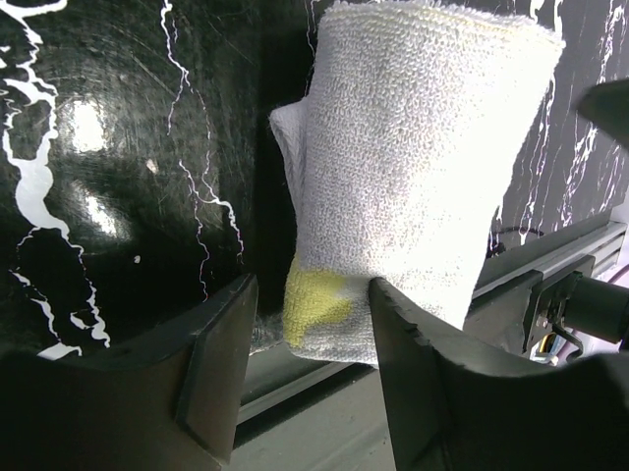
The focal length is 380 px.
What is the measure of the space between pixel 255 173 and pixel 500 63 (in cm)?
8.7

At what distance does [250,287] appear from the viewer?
13.8 cm

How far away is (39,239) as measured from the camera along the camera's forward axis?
0.338 ft

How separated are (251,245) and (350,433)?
14.2 centimetres

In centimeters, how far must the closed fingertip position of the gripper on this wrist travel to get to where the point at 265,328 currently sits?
3.2

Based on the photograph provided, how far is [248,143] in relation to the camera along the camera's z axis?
138mm

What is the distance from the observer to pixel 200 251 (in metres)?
0.136

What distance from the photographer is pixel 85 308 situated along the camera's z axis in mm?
115

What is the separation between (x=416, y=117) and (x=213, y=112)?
65 millimetres

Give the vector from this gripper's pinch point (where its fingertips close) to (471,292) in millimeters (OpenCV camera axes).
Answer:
(64, 2, 4)

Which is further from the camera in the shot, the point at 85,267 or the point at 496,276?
the point at 496,276

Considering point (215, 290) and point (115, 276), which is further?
point (215, 290)

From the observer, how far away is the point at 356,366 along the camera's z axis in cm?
22.5

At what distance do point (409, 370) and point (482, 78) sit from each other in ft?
0.280

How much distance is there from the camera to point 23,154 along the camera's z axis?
9.6 cm

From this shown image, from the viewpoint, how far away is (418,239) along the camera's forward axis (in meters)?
0.134

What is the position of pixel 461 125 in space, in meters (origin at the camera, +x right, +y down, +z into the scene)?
(0.045, -0.035, 0.117)

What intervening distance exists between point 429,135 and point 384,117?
1.5cm

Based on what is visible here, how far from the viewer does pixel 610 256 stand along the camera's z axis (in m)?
0.610

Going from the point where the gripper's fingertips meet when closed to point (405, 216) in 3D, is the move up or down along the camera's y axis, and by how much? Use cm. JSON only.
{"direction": "up", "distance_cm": 2.7}

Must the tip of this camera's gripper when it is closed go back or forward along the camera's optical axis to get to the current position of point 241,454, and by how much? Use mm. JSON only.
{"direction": "forward", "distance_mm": 23}

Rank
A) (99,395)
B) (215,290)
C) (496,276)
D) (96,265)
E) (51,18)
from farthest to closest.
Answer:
(496,276), (215,290), (96,265), (51,18), (99,395)

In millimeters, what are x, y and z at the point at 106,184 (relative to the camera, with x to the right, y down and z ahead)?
(-61, -16, 111)

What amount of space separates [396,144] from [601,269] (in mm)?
637

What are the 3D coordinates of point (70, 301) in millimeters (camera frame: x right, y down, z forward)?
(-72, 18, 112)

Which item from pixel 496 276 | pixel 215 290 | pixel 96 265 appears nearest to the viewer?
pixel 96 265

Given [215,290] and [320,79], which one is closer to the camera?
[320,79]
